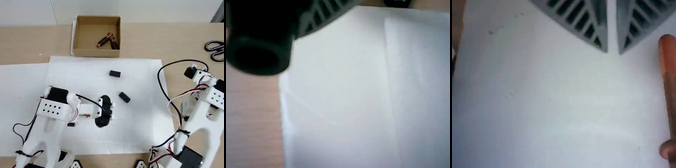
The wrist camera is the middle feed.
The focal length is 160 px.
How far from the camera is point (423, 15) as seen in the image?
0.534 feet

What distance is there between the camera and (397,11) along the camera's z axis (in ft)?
0.53

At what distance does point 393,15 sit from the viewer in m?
0.16

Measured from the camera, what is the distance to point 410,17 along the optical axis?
0.16m

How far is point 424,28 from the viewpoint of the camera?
168 mm

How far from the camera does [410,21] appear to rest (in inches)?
6.54

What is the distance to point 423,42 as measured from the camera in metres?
0.17
